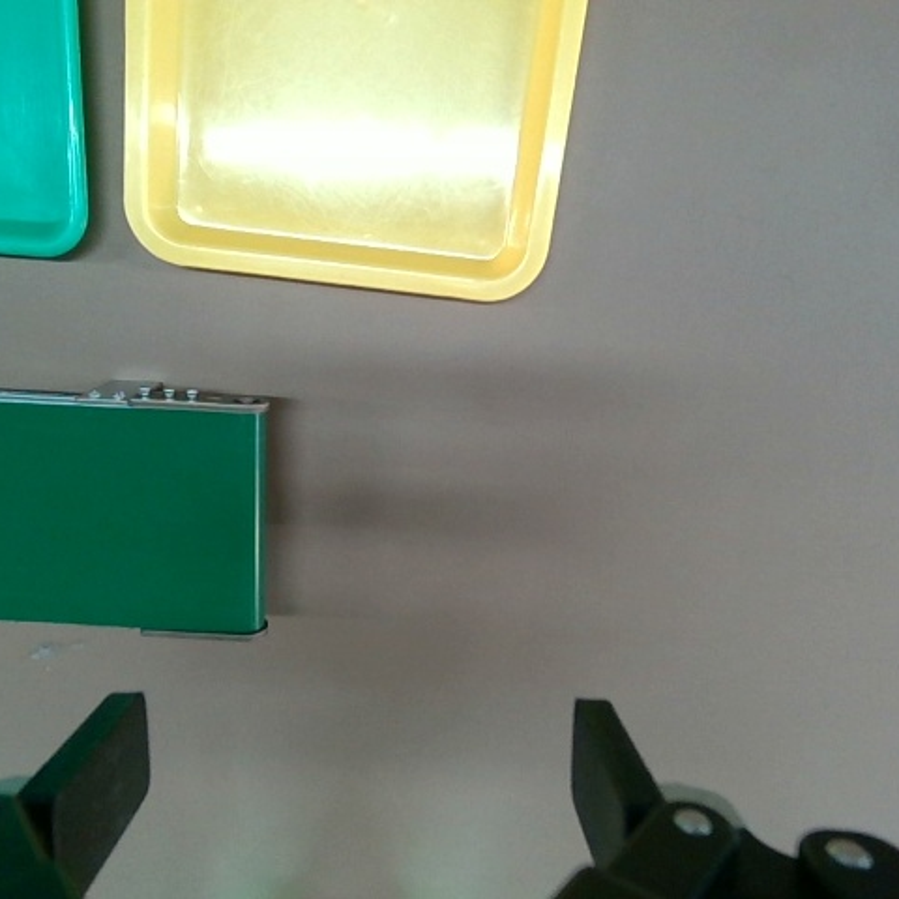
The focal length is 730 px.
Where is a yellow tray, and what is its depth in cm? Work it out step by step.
Location: (338, 141)
Endpoints: (126, 150), (562, 150)
Span in the image = 562 − 126 = 436 px
True span ≈ 26.6 cm
Distance = focal length × true span ÷ span in the image = 730 × 26.6 ÷ 436 = 44.5 cm
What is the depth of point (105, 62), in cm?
44.7
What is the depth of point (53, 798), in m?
0.113
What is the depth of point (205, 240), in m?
0.462
